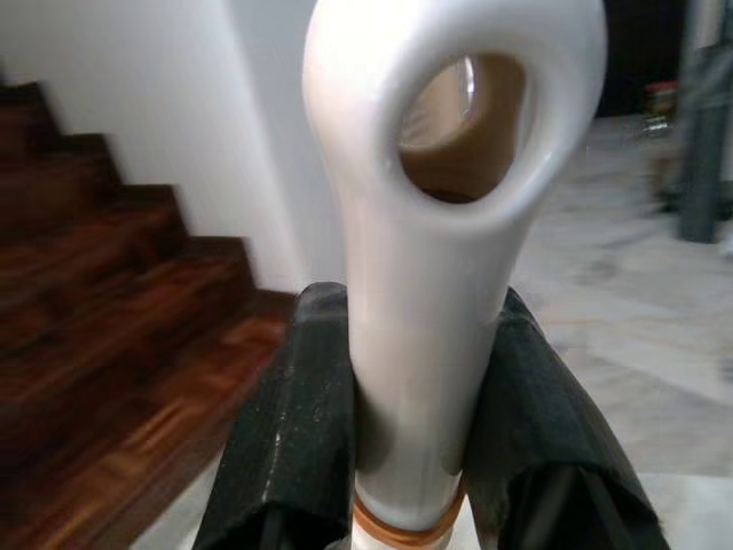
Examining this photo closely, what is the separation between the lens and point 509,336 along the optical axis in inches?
2.90

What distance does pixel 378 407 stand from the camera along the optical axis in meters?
0.067

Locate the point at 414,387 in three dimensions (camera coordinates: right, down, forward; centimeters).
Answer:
(0.6, 1.5, 6.3)

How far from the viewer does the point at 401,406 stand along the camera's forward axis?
0.066 meters

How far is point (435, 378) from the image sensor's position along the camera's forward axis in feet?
0.205

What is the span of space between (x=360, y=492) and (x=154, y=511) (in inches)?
39.76

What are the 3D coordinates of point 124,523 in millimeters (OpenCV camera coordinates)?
(-454, 457, 860)

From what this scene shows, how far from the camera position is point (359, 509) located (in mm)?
84

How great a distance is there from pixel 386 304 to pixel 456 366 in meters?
0.013

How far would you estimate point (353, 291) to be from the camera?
0.061 metres

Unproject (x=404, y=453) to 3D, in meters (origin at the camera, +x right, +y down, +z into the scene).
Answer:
(0.005, 0.027, 0.071)

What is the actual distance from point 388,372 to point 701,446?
1.135 metres

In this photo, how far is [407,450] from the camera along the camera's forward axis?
0.071 m

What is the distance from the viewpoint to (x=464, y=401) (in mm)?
66

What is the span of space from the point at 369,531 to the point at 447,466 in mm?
24

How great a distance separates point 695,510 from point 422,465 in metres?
1.054

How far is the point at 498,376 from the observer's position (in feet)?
0.225

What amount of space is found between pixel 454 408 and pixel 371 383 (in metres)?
0.012
